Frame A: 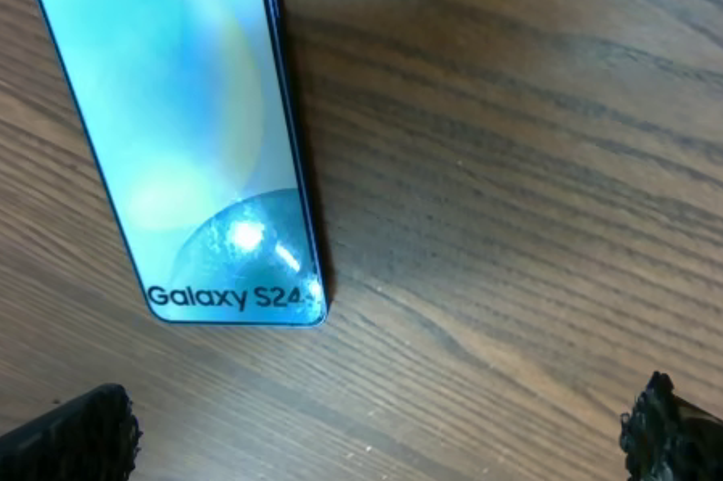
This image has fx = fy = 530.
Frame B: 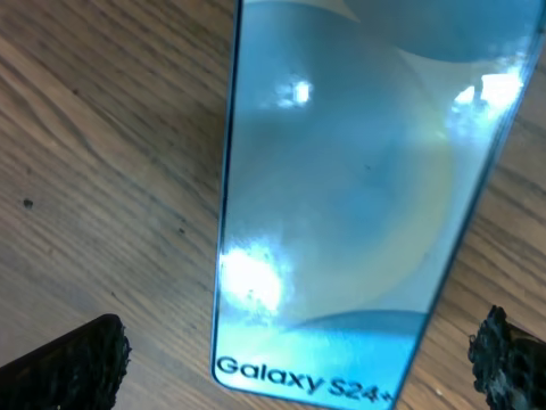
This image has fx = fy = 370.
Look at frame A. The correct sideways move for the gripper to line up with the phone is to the left.
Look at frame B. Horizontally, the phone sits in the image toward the right.
